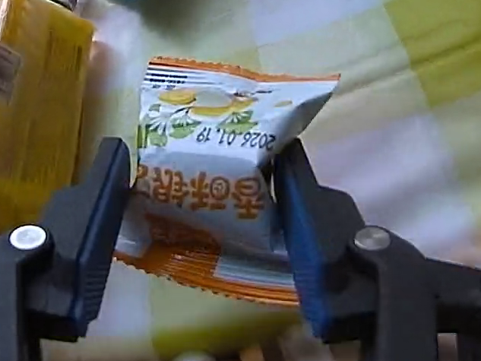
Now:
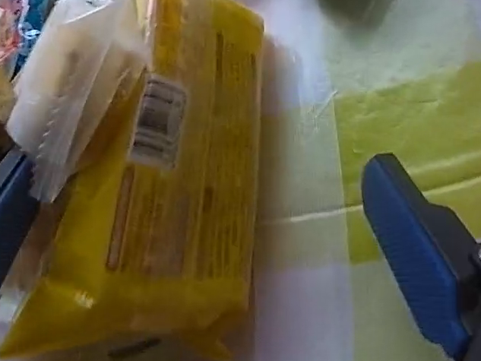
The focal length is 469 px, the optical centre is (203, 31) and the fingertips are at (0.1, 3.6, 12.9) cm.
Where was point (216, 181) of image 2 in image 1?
[40, 121]
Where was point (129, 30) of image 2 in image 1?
out of view
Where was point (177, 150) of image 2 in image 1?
[12, 93]
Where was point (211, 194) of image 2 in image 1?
[36, 129]
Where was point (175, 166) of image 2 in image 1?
[10, 103]
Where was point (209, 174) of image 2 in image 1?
[35, 114]
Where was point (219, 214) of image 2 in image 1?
[41, 144]
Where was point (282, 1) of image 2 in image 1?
[115, 18]
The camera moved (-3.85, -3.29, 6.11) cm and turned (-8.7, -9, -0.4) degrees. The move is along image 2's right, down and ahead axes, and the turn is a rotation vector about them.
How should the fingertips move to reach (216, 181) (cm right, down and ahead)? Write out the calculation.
Same point in image 1: (40, 121)
Lens distortion: large, but it has little effect on this depth
With the camera's turn undone = (40, 121) rotated by (8.7, 9, 0.4) degrees = (121, 46)
Parallax in y = 46 − 181 = -135 px
Pixels from centre = 46 − 31 = 15 px
Depth = (focal length × move down − pixels from centre × move ahead) / parallax = (469 × (-3.29) − 15 × 6.11) / (-135) = (-1543.01 − 91.65) / (-135) = -1634.66 / (-135) = 12.1 cm
Right of the camera = (x − centre x) × depth / focal length = (216 − 203) × 12.1 / 469 = 0.3 cm
Down from the camera = (y − centre y) × depth / focal length = (181 − 31) × 12.1 / 469 = 3.9 cm
From the fingertips = (right, down, depth) − fingertips = (0.3, 3.9, 12.1) − (0.1, 3.6, 12.9) = (0.2, 0.3, -0.8) cm
Would closing now pinch that exact spot? yes
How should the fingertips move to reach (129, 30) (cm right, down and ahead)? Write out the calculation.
Same point in image 1: out of view, so can't triangulate
Estimated depth ≈ 11.6 cm
Right of the camera = (x − centre x) × depth / focal length = (129 − 203) × 11.6 / 469 = -1.8 cm
Down from the camera = (y − centre y) × depth / focal length = (30 − 31) × 11.6 / 469 = 0.0 cm
From the fingertips = (right, down, depth) − fingertips = (-1.8, 0.0, 11.6) − (0.1, 3.6, 12.9) = (-1.9, -3.6, -1.3) cm
Would closing now pinch that exact spot? no
